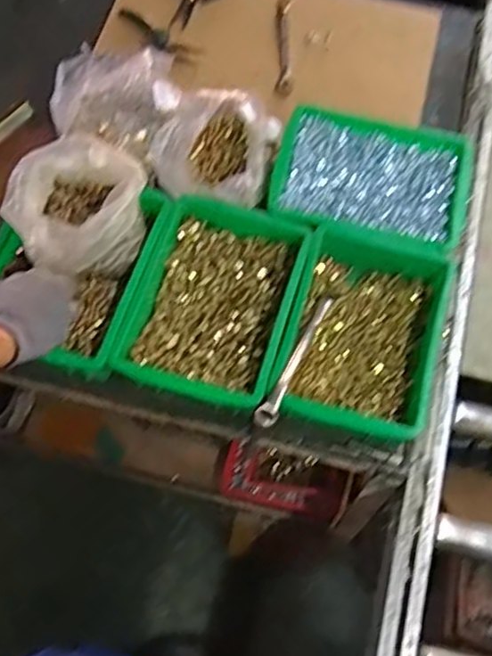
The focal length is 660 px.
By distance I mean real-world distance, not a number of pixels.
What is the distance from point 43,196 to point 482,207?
595 millimetres

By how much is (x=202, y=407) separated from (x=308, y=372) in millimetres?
134

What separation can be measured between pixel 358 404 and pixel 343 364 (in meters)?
0.06

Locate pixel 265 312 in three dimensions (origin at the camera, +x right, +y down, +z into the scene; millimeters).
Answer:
(25, -18, 817)

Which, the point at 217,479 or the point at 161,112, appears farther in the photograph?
the point at 217,479

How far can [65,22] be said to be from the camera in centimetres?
104.9

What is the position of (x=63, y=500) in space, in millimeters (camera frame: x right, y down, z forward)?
(-402, 384, 1478)

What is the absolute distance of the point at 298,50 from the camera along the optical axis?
3.341 ft

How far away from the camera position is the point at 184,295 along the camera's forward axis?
835mm

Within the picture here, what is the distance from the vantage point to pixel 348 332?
2.705 feet

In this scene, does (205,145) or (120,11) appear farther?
(120,11)

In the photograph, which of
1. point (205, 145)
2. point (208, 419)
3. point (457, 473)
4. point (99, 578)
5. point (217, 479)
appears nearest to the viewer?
point (208, 419)

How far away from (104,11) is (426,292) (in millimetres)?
679

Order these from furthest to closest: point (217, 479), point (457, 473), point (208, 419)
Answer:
point (217, 479) > point (457, 473) > point (208, 419)

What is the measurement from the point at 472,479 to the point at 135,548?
78.1 centimetres

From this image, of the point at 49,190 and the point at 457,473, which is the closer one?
the point at 49,190

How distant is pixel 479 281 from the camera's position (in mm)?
881

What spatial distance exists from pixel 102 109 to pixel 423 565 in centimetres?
67.8

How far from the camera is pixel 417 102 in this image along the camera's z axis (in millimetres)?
1000

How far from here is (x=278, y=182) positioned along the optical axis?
2.859ft

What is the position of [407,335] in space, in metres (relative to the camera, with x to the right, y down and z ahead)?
(0.204, 0.010, 0.817)

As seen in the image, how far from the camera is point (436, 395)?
0.81 metres

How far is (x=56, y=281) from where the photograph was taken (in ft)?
2.35
